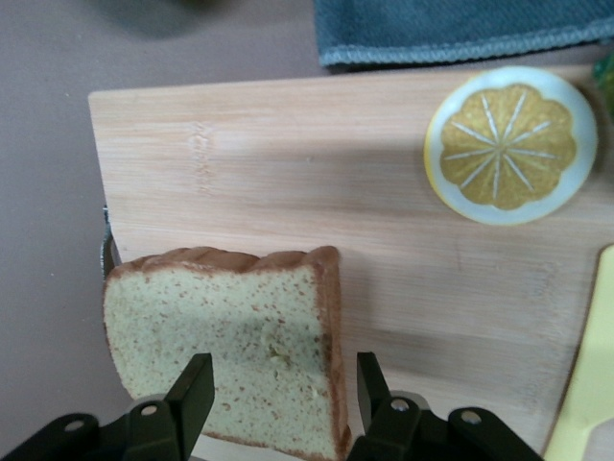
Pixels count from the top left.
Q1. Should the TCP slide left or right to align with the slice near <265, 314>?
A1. Pretty sure it's left.

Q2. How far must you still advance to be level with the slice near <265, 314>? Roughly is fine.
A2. Approximately 2 cm.

